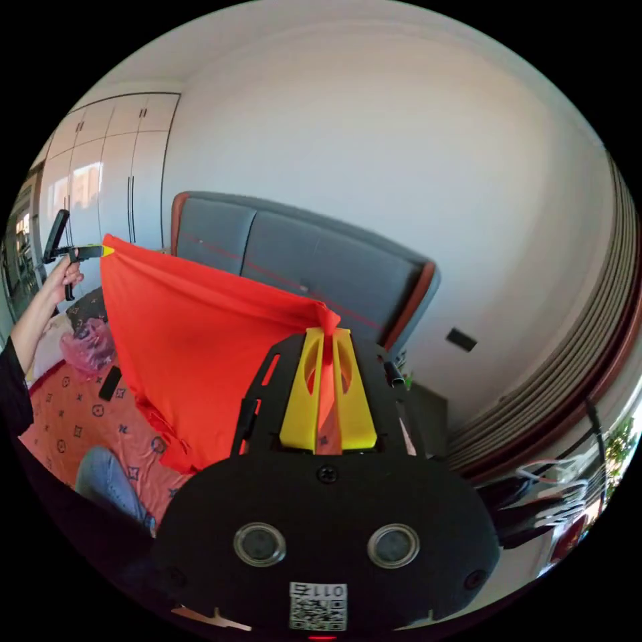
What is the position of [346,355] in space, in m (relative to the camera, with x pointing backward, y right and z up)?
(-0.097, 0.012, -0.014)

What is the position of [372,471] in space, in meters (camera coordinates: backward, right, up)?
(-0.044, 0.015, -0.042)

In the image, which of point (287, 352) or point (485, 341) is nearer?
point (287, 352)

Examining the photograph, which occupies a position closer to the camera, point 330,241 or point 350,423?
point 350,423

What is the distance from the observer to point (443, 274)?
719mm

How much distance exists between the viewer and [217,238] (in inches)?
40.29

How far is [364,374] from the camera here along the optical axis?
0.275 feet

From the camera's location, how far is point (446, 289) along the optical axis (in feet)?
2.441

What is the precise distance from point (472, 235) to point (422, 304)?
1.275ft

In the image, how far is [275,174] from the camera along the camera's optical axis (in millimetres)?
786

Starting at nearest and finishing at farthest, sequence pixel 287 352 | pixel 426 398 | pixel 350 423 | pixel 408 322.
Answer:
pixel 350 423 → pixel 287 352 → pixel 408 322 → pixel 426 398

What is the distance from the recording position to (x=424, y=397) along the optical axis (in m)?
1.007

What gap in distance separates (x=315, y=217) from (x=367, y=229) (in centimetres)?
24.9

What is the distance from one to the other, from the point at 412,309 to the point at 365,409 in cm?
74.6

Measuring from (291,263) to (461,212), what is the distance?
811 millimetres

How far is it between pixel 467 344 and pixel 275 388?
3.501 feet

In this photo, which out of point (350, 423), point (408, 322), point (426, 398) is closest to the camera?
point (350, 423)

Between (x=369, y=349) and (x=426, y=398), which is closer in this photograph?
(x=369, y=349)

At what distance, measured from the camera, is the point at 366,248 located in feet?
2.399

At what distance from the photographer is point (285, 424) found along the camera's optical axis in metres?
0.063

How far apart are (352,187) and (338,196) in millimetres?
81

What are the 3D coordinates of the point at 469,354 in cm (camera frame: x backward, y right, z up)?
(-82.4, 79.2, -14.3)

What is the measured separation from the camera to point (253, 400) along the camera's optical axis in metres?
0.071
